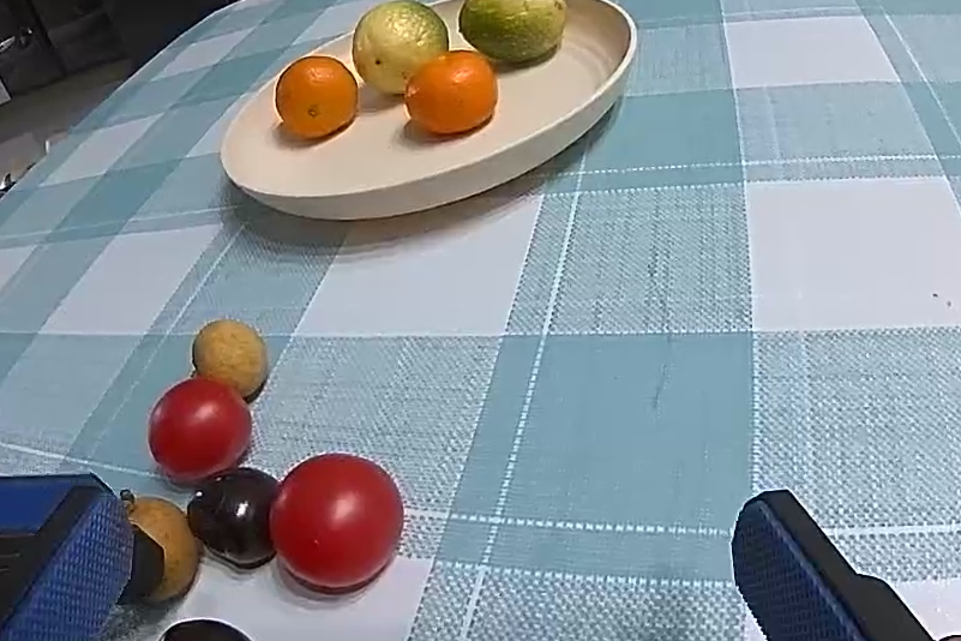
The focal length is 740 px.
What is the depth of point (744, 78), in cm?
32.8
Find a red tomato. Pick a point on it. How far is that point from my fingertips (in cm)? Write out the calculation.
Where the fingertips would meet: at (437, 498), depth ≈ 12.9 cm
Red tomato: at (340, 507), depth ≈ 17.9 cm
Forward = object depth - fingertip depth = 17.9 - 12.9 = 5.0 cm
Right of the fingertips ≈ -2.4 cm
Down from the fingertips ≈ 1.7 cm
Total distance = √(forward² + right² + down²) = √(5.0² + (-2.4)² + 1.7²) = 5.8 cm
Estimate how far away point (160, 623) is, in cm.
19.7
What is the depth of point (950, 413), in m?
0.176
